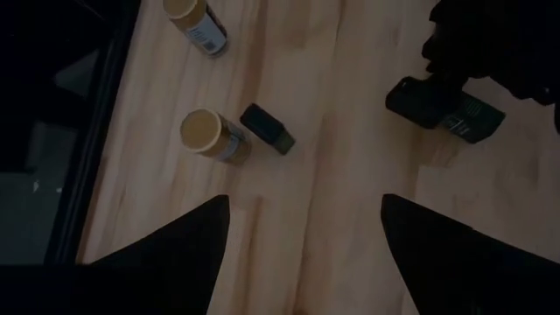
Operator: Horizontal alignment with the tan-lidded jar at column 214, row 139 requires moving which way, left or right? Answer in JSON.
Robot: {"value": "left"}
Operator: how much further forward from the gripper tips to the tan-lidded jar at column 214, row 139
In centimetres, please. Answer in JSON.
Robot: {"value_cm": 23.3}
